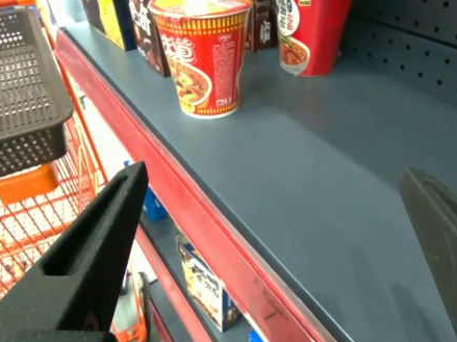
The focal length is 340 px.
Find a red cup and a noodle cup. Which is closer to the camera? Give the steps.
Red cup: at (309, 17), depth: about 39.4 cm
Noodle cup: at (201, 23), depth: about 30.1 cm
Comparison: 30.1 < 39.4
Closer to the camera: noodle cup
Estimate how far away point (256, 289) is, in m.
0.237
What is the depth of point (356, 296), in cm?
23.1
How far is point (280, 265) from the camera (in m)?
0.246
